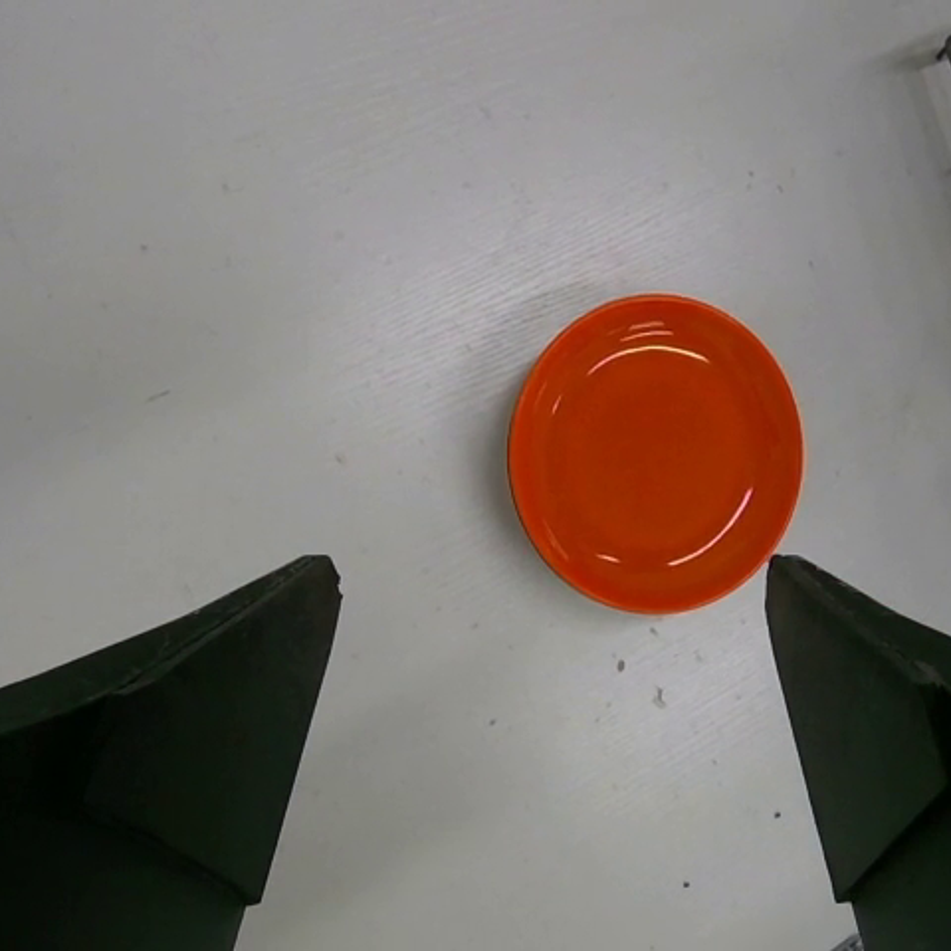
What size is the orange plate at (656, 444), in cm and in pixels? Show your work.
Actual size ≈ 14.9 cm
Opposite edges: (655, 296), (655, 613)
Apparent size = 613 - 296 = 317 px
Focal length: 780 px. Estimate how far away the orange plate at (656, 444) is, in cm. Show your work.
Distance = focal length · actual size / apparent size = 780 · 14.9 / 317 = 36.7 cm
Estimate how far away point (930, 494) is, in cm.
44.5
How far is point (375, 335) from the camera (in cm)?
36.2
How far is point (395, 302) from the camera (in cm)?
36.5
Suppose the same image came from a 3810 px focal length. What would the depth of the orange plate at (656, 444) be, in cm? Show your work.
Distance = focal length · actual size / apparent size = 3810 · 14.9 / 317 = 179.1 cm
